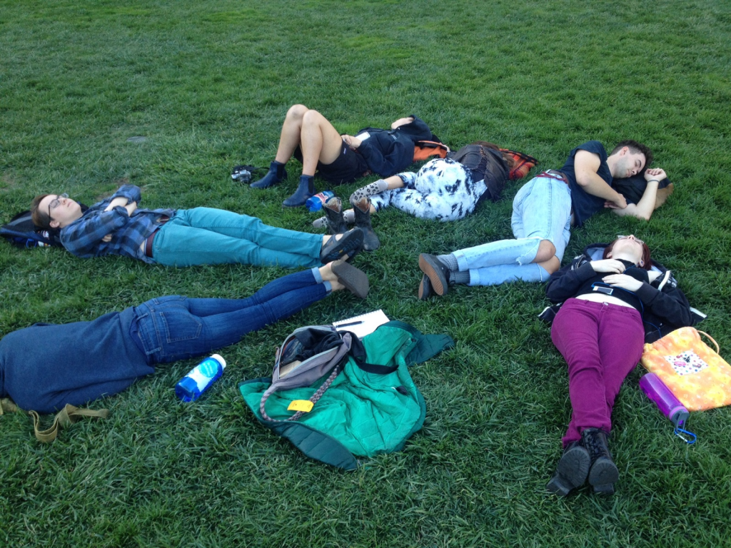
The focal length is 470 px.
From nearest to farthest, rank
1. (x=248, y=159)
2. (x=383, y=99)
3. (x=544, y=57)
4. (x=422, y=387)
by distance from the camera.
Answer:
(x=422, y=387) → (x=248, y=159) → (x=383, y=99) → (x=544, y=57)

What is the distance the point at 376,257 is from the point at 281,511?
7.85ft

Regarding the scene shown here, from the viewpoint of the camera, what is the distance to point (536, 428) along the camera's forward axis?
288cm

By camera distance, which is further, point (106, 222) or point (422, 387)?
point (106, 222)

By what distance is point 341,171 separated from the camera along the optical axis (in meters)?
5.38

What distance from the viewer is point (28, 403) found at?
2.94 m

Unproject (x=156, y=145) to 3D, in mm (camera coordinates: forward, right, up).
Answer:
(6453, -2886, 1781)

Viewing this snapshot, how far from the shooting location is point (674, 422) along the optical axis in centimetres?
284

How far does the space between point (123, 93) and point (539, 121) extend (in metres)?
6.95

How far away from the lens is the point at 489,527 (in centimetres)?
241

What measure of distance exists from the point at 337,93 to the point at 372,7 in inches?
246

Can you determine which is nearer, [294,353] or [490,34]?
[294,353]

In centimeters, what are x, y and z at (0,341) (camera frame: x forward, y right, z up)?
(305, -238, -44)

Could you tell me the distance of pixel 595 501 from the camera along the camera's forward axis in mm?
2498

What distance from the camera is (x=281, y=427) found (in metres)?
2.83

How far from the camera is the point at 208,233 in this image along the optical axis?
419 centimetres

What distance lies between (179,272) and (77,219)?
3.71 ft

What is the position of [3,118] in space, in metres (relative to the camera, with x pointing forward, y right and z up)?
(7.37, -5.71, 2.45)

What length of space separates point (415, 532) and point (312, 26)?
11.7m

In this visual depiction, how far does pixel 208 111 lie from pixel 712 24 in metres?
10.4

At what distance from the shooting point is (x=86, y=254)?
14.3ft

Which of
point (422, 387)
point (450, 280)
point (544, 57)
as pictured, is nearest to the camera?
point (422, 387)

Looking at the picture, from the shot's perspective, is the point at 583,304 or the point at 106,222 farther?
the point at 106,222
